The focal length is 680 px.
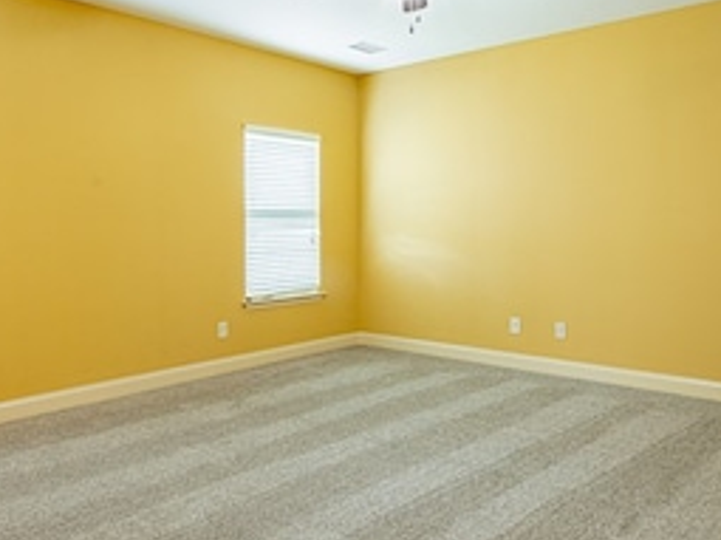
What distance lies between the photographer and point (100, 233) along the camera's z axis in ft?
15.3

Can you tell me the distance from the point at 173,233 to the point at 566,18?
10.8 feet

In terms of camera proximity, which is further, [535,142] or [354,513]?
[535,142]

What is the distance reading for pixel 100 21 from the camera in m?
4.56

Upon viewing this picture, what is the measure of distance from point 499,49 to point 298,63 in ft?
5.80

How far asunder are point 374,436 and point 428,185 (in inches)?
112

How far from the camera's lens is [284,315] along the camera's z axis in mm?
5987

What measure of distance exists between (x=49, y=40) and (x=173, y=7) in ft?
2.74

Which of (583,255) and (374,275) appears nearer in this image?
(583,255)

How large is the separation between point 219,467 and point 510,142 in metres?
3.51

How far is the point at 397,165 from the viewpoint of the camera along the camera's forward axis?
632 centimetres

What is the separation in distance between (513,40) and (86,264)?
12.1 feet

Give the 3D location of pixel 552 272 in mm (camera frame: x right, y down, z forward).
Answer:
(1530, -1, 5374)

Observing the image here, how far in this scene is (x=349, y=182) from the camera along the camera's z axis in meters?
6.54

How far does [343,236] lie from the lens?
651 cm

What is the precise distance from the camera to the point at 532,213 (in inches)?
215

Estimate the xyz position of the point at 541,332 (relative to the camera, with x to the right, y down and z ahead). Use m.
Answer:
(1.46, 0.47, 5.48)

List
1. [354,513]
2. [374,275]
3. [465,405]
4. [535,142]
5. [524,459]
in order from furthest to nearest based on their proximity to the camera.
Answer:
[374,275], [535,142], [465,405], [524,459], [354,513]

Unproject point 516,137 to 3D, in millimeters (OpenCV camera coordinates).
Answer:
(1287, -1114, 5506)

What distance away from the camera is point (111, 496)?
311cm

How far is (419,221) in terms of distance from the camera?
6199 millimetres

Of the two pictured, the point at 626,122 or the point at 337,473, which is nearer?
the point at 337,473

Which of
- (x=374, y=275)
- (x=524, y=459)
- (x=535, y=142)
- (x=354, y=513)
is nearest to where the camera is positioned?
(x=354, y=513)
